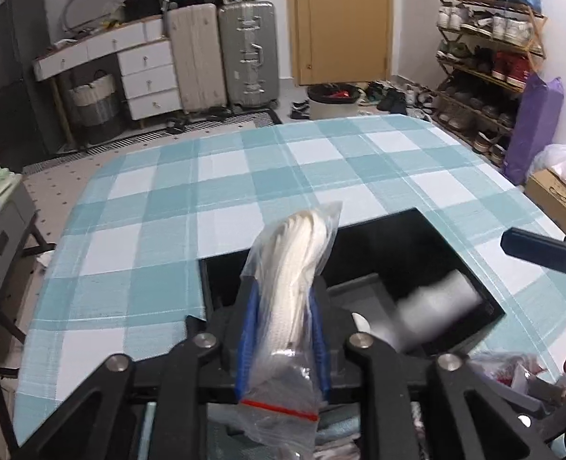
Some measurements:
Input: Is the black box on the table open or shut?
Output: Open
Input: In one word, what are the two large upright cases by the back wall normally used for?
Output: Travel
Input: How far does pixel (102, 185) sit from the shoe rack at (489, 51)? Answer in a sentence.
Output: They're about 1796 mm apart.
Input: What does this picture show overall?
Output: A gripper holds a clear plastic bag with a pale bundle inside above a black box on a checked table, with suitcases and shoes in the background.
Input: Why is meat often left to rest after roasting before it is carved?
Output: Resting lets the juices settle back through the meat so it stays moist when cut.
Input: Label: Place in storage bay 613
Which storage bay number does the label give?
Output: Bay 613
